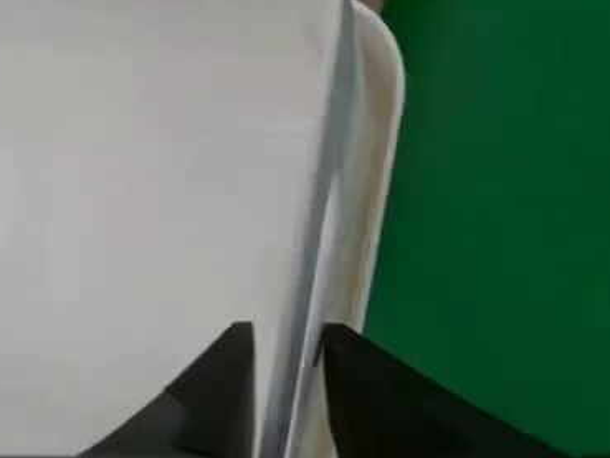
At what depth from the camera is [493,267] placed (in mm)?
342

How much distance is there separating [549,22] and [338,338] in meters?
0.316

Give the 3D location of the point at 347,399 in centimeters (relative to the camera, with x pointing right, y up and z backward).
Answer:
(0.7, -2.8, -8.6)

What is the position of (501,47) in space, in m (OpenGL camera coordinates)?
(0.118, 0.110, -0.347)

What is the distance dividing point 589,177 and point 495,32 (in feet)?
0.342

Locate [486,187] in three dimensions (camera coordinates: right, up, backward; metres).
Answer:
(0.110, 0.025, -0.345)

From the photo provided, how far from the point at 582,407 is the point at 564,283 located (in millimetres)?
74

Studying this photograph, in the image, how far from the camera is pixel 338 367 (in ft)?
0.300

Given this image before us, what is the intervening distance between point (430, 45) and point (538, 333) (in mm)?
190

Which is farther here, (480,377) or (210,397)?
(480,377)

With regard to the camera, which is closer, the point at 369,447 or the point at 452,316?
the point at 369,447

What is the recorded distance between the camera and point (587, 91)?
0.339m

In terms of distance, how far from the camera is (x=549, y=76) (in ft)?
1.123

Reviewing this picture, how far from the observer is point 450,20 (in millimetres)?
353

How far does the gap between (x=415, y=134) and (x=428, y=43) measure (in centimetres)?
5.7

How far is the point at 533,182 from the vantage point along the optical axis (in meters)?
0.341

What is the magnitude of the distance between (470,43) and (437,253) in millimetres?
131

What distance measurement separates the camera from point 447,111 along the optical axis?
1.151 feet

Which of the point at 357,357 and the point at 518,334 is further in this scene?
the point at 518,334

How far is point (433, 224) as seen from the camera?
1.146ft

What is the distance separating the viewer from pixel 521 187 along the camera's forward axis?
13.46 inches
